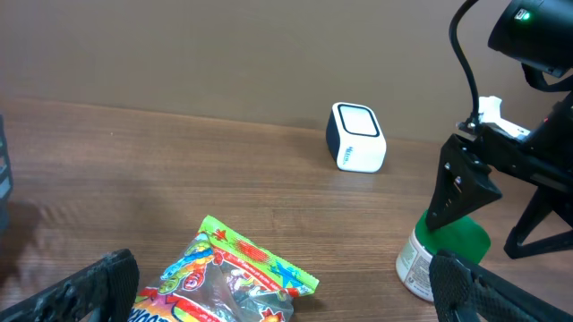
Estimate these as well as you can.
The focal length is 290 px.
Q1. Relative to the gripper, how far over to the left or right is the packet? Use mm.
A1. left by 52 millimetres

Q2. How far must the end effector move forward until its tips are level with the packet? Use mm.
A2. 117 millimetres

